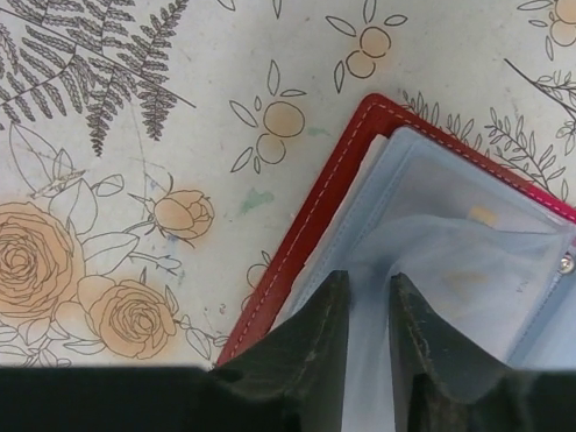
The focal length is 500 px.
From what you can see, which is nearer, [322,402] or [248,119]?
[322,402]

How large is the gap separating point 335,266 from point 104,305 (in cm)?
7.8

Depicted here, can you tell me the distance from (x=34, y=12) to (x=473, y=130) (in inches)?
5.52

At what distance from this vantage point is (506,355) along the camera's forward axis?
0.488 ft

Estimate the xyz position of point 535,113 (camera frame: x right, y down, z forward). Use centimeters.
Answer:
(7.7, -3.2, 14.7)

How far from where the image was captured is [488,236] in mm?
145

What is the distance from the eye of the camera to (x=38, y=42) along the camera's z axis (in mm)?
170

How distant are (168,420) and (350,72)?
137 millimetres

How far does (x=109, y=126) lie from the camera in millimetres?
169

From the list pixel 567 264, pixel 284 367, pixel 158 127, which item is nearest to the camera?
pixel 284 367

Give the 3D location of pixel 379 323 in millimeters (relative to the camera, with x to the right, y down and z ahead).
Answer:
(29, 33, 154)

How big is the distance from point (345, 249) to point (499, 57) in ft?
0.25

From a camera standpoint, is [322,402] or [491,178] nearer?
[322,402]

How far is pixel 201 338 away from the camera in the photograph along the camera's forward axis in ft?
0.56

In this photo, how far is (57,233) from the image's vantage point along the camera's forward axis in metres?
0.18

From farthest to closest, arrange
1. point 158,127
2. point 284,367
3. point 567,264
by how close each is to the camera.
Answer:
1. point 158,127
2. point 567,264
3. point 284,367

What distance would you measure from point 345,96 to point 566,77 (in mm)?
69

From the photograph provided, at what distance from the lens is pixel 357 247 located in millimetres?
156

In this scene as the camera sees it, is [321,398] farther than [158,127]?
No

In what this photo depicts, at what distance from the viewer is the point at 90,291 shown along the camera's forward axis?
177 mm

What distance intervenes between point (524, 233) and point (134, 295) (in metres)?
0.13

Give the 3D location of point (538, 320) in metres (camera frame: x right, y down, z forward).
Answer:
(0.078, 0.033, 0.146)

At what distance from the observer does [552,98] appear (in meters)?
0.14
